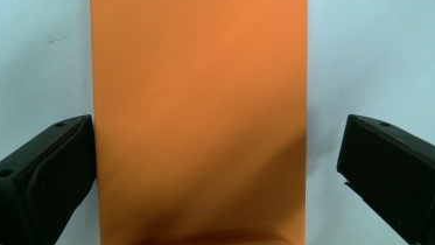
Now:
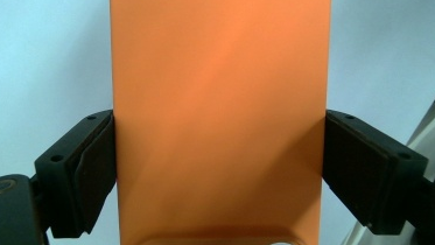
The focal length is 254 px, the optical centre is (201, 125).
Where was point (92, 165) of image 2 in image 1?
on the gripper
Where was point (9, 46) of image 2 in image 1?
out of view
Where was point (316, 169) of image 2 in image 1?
moved
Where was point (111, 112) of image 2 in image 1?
on the gripper
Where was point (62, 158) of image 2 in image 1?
on the gripper
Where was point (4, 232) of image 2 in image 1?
on the gripper
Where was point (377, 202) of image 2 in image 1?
on the gripper
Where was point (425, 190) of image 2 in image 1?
on the gripper
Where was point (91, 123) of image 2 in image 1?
on the gripper
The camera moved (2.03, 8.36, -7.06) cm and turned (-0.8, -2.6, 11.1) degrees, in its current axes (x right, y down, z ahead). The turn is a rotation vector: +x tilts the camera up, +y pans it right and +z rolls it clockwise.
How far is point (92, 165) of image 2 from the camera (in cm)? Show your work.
Match in image 1: it moves with the camera, so can't triangulate
Depth by eye ≈ 7.1 cm
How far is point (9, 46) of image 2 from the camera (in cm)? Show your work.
Match in image 1: out of view, so can't triangulate
Depth by eye ≈ 16.3 cm
